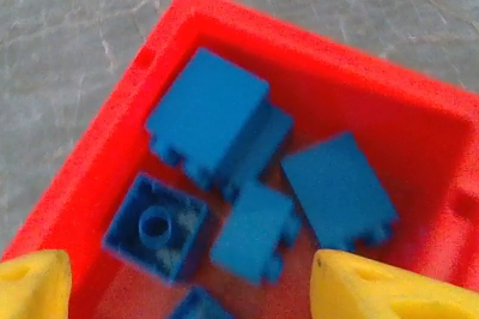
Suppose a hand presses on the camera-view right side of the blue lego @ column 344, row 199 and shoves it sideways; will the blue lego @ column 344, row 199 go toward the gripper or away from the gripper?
toward the gripper
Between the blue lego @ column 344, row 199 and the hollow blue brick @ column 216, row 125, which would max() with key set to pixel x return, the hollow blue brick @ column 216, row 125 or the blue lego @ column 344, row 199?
the blue lego
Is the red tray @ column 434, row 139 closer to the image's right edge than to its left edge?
yes
